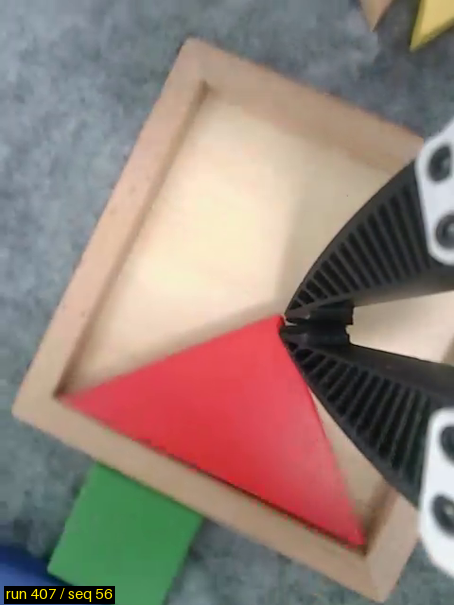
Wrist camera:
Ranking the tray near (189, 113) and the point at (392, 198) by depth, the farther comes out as the tray near (189, 113).
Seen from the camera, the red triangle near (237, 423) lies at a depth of 12.2cm.
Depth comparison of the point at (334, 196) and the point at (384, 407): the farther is the point at (334, 196).
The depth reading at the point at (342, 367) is 9.7cm.
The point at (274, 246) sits 12.8cm from the camera.
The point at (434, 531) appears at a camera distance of 6.7cm.
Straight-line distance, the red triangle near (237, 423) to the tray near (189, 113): 9.2cm.
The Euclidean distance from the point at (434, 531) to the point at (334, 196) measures 9.0cm.
